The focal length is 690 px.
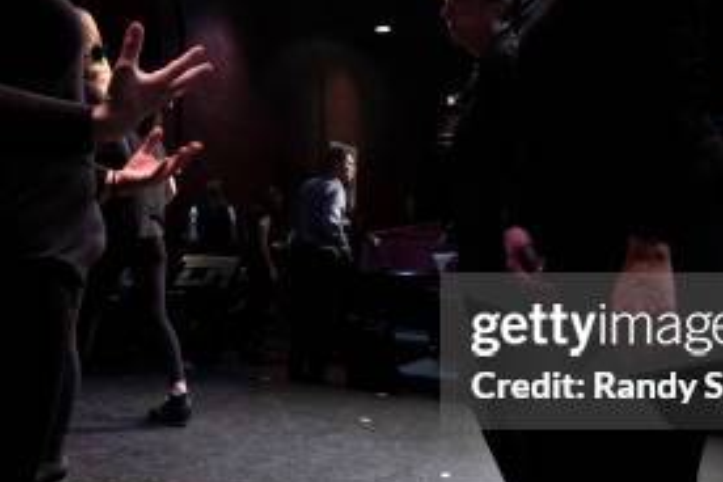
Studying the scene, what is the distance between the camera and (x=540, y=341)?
1193 millimetres

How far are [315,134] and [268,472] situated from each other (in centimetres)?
815

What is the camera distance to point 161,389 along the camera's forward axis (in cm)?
430

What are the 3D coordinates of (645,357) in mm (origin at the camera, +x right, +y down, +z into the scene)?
(392, 157, 1035)

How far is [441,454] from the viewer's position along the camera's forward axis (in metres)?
3.11

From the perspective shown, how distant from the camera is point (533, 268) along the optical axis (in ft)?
4.50

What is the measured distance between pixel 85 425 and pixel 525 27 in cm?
299

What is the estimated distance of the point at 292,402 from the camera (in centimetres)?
409

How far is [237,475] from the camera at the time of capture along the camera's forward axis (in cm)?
269

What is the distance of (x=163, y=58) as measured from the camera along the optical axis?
683 cm

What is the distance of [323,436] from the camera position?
3339 mm

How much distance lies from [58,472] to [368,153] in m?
9.70

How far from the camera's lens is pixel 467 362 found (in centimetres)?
193

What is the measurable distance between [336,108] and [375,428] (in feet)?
26.1

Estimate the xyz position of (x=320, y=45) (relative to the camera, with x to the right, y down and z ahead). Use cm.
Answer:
(-66, -310, 1065)

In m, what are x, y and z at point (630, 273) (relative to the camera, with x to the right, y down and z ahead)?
(0.35, 0.04, 0.97)
